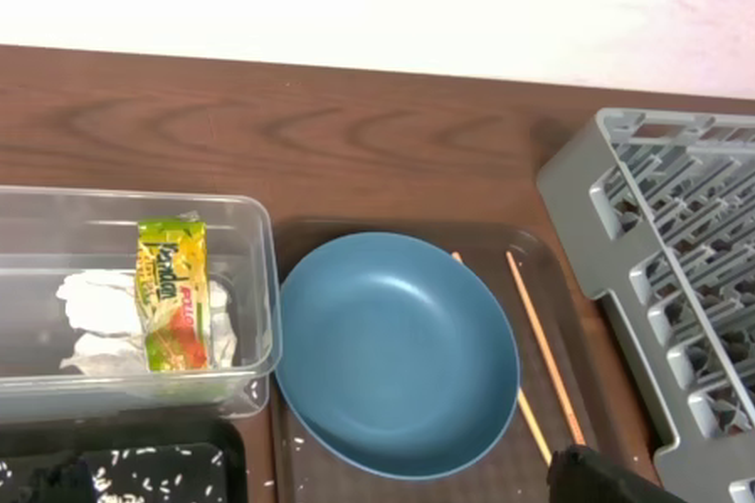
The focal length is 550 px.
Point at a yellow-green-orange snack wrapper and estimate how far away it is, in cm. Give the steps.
Position in the image: (170, 263)
Edge pixels: (137, 296), (207, 296)
Size in pixels = 207 - 137 = 70 px
Actual size: about 4.8 cm
Depth = focal length * actual size / size in pixels = 550 * 4.8 / 70 = 37.7 cm
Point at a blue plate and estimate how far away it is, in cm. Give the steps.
Position in the image: (399, 369)
Edge pixels: (391, 476), (407, 238)
Size in pixels = sqrt((407 - 391)^2 + (476 - 238)^2) = 239 px
Actual size: about 19.6 cm
Depth = focal length * actual size / size in pixels = 550 * 19.6 / 239 = 45.1 cm
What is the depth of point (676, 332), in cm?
46.4
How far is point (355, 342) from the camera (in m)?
0.46
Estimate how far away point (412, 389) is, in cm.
45.3
